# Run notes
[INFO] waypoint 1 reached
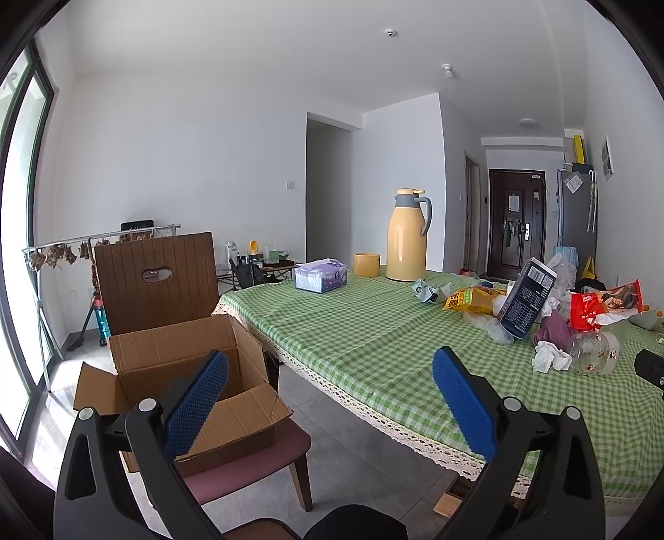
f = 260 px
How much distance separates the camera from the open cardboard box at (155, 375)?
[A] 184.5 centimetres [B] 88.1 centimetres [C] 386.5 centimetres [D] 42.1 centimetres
[D]
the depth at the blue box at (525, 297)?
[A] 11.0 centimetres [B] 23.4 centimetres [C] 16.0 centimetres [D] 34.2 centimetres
[D]
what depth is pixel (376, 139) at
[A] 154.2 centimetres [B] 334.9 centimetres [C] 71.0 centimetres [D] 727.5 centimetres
[B]
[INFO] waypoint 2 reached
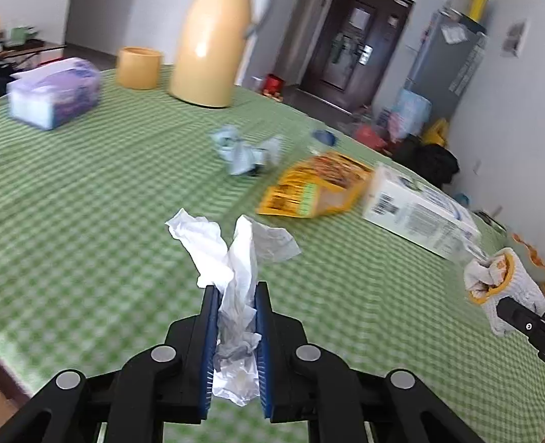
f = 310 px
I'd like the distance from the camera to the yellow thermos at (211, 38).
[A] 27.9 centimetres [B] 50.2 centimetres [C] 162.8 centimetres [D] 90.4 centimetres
[B]
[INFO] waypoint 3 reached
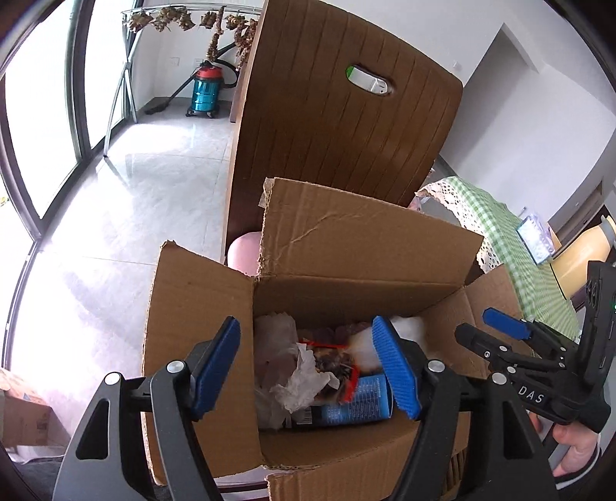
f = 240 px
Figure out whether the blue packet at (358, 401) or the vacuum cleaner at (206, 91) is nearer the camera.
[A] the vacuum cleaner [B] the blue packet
[B]
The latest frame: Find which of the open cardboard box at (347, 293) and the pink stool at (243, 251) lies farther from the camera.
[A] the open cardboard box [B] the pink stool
[B]
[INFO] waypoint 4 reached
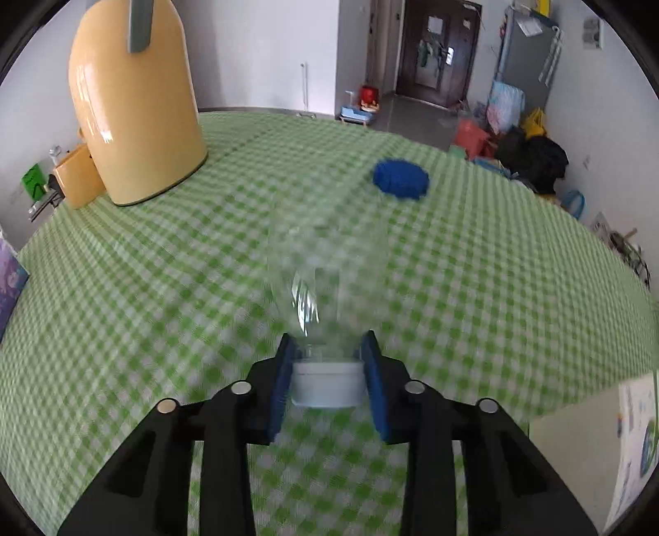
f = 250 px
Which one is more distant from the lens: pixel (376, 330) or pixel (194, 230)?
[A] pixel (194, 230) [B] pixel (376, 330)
[A]
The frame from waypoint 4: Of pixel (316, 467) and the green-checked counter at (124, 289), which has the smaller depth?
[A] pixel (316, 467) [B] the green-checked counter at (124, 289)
[A]
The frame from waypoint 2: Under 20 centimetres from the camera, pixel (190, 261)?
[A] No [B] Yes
[A]
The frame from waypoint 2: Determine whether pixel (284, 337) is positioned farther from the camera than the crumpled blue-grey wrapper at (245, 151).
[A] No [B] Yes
[A]
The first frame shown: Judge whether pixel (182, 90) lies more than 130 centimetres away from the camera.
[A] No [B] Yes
[B]
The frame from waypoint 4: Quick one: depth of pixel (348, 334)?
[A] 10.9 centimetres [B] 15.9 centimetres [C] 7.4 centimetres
[A]
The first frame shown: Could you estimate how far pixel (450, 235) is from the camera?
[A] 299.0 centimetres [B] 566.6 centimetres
[A]
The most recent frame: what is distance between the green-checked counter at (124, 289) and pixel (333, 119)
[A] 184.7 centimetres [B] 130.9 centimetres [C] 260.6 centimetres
[C]
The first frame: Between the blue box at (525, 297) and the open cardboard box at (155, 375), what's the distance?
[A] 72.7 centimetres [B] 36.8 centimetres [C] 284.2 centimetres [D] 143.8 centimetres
[A]
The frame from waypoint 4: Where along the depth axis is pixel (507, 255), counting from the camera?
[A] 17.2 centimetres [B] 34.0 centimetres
[A]
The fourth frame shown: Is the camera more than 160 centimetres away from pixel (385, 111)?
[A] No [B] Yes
[B]
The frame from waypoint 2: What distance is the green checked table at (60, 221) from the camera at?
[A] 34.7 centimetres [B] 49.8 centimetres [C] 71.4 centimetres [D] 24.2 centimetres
[D]
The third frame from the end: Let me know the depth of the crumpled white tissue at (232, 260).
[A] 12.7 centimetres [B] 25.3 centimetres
[A]
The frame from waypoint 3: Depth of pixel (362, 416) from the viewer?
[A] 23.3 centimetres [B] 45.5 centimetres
[A]
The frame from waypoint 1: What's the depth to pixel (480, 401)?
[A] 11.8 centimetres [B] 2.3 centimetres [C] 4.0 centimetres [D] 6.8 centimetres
[D]
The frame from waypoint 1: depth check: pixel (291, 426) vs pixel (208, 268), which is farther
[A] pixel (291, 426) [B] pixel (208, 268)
[B]
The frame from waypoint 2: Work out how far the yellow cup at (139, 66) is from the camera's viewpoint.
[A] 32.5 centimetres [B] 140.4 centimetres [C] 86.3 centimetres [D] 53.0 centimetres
[D]
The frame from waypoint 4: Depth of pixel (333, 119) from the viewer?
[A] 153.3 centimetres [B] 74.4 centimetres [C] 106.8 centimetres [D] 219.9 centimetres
[D]
